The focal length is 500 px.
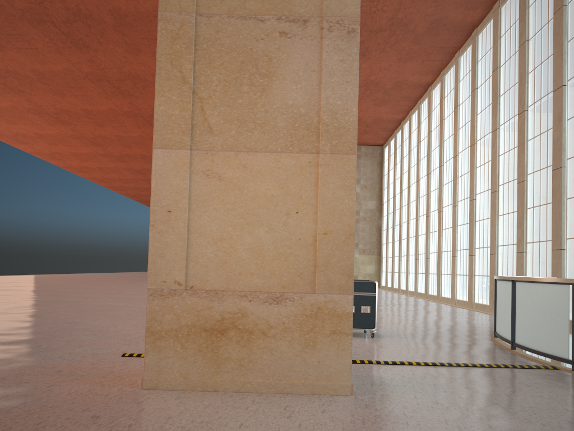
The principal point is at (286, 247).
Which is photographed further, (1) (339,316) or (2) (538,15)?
(2) (538,15)

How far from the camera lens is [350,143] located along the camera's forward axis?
735 centimetres

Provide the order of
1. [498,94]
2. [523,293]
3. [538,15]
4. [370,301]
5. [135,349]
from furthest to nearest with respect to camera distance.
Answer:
1. [498,94]
2. [538,15]
3. [370,301]
4. [523,293]
5. [135,349]

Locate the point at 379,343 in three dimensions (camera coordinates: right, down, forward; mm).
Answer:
(2301, 2384, 12376)

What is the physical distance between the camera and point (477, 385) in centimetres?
804

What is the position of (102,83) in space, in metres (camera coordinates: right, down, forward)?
(-16.02, -14.26, 43.15)

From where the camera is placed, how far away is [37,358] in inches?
364

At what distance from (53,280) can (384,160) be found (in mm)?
39304

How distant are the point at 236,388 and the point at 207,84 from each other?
177 inches

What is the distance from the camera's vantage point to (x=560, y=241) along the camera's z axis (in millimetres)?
21034

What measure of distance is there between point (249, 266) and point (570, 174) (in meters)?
18.5

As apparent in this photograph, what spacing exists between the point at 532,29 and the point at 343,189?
74.3 feet

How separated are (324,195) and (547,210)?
18.8 metres

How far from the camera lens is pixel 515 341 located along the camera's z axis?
11849 mm

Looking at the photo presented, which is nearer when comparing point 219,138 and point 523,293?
point 219,138

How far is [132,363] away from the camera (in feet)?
29.6

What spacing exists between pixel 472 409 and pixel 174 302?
4389 millimetres

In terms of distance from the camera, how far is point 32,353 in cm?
967

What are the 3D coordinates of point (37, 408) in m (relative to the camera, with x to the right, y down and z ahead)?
(-3.08, 1.97, 6.11)

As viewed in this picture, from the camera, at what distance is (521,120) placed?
81.8ft

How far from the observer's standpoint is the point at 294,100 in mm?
7403

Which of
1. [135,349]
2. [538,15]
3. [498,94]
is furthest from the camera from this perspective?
[498,94]

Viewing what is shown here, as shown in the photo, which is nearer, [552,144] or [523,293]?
[523,293]
